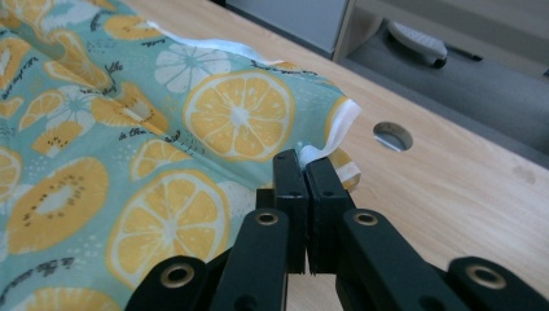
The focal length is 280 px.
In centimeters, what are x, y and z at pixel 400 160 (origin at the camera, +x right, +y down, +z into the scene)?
(14.5, 0.6, 32.1)

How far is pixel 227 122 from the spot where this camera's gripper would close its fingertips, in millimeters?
86

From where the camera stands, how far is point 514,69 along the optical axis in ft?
3.47

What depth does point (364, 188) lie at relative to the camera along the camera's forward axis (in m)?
0.29

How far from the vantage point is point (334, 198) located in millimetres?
78

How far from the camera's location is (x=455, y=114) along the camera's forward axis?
1.33m

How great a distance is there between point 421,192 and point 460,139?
0.12 m

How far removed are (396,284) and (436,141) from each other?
35.1 cm

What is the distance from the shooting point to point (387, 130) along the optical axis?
35.1 cm

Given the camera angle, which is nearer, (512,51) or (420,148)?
(420,148)

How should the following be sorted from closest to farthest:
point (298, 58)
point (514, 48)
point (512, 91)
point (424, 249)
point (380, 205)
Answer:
point (424, 249) < point (380, 205) < point (298, 58) < point (514, 48) < point (512, 91)

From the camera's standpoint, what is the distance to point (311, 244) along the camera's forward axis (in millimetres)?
82

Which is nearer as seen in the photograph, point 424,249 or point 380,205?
point 424,249

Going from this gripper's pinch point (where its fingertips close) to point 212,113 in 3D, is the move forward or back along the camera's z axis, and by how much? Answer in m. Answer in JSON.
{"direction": "forward", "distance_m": 0.074}

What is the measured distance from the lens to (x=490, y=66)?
1658mm

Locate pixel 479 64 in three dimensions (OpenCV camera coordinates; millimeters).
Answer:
(1228, -543, 1666)

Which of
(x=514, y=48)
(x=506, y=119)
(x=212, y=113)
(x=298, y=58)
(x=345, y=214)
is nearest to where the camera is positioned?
(x=345, y=214)

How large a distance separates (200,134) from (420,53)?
1841mm

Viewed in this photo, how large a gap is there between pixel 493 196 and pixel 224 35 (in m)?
0.42

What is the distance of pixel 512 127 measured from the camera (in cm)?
131.0

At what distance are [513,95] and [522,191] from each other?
1.58 m

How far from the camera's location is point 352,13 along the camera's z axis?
4.292 feet

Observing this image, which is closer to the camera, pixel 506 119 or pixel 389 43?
pixel 506 119

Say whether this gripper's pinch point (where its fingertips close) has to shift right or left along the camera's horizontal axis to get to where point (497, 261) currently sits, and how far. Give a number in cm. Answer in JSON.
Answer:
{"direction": "right", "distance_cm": 19.5}

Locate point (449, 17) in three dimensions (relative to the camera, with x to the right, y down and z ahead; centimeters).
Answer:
(68.6, -53.6, 108.8)

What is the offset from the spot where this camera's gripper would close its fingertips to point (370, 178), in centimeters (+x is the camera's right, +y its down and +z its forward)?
(9.4, 1.8, 18.7)

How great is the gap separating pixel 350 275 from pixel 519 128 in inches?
66.24
